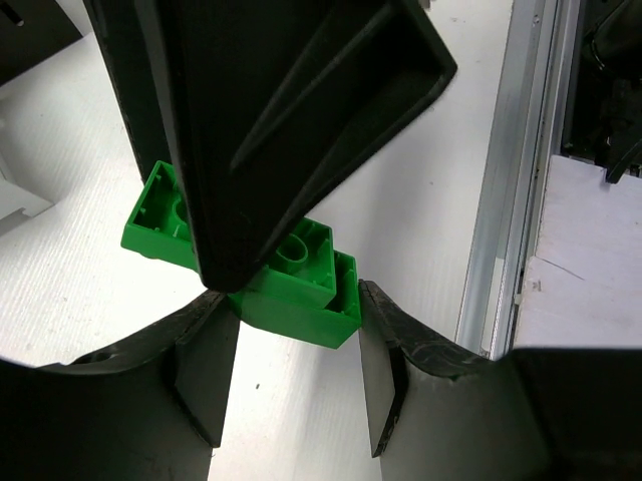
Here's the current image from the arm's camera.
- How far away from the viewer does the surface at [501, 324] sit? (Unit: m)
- 0.303m
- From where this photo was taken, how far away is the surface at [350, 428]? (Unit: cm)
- 28.2cm
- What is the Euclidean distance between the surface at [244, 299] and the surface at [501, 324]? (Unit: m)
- 0.248m
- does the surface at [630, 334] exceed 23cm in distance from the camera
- yes
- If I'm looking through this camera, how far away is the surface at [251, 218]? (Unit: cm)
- 9.3cm
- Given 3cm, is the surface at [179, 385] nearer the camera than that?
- no
